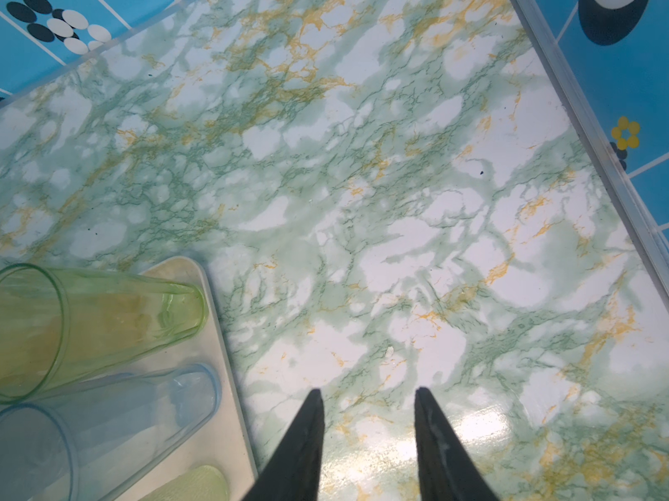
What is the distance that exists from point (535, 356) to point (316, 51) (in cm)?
38.3

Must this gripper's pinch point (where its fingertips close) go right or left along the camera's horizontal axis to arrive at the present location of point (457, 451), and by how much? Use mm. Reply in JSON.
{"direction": "right", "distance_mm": 20}

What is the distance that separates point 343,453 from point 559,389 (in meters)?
0.205

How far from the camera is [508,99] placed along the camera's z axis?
0.892 feet

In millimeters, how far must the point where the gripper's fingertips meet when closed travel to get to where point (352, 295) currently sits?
193

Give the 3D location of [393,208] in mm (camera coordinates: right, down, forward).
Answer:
(64, -41, 288)

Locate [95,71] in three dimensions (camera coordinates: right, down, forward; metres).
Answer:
(-0.322, -0.227, 0.410)

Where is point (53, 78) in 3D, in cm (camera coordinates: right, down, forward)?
(-38.6, -22.3, 42.5)

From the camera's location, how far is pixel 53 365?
193 millimetres

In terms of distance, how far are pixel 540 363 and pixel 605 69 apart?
283 mm

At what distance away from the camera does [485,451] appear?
0.242 meters

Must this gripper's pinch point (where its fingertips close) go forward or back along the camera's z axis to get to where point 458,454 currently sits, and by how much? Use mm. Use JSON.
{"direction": "back", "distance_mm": 31}

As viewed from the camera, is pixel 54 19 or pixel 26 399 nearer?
pixel 26 399

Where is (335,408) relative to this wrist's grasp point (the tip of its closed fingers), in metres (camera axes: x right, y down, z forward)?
(-0.008, 0.096, 0.184)

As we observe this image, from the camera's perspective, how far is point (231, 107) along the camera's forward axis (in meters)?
0.351

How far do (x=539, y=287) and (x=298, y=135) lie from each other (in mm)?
290

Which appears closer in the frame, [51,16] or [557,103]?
[557,103]

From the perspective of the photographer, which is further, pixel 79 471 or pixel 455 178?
pixel 455 178

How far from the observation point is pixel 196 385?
11.84 inches

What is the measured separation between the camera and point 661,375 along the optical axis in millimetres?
214

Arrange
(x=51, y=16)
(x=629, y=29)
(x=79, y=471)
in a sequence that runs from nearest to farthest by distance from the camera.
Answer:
(x=79, y=471), (x=629, y=29), (x=51, y=16)

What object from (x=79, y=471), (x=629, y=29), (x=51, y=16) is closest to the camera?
(x=79, y=471)

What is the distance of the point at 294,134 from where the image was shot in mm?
326

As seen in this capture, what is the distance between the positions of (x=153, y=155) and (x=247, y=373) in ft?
0.898

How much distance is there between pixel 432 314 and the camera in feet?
0.874

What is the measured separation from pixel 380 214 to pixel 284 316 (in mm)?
142

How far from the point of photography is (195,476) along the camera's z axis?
28.6 centimetres
